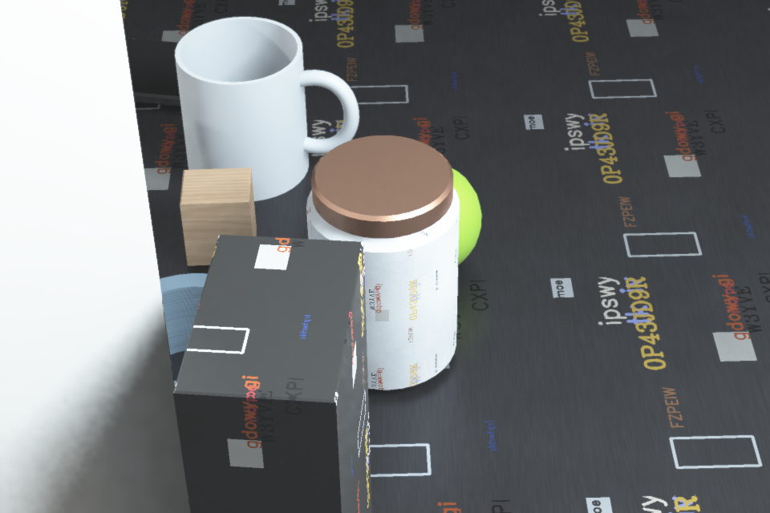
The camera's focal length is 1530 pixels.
The camera is separated from point (120, 220) by 63.7 centimeters.
The block located at (215, 209) lies at roughly 92.3 centimeters from the camera.
Judging by eye, the mug located at (253, 108) is 95.6 centimeters from the camera.
Weighing point (372, 466) against point (202, 14) for camera distance, the nearer is point (372, 466).
In camera coordinates, the jar located at (400, 248) has a depth of 79.3 centimeters.
The segment joining the jar located at (400, 248) and the mug located at (253, 108) has a length of 20.6 centimeters.
Point (110, 425) sits 69.6 centimeters from the camera.
Of point (79, 395) and point (178, 28), nearest the camera position is point (79, 395).
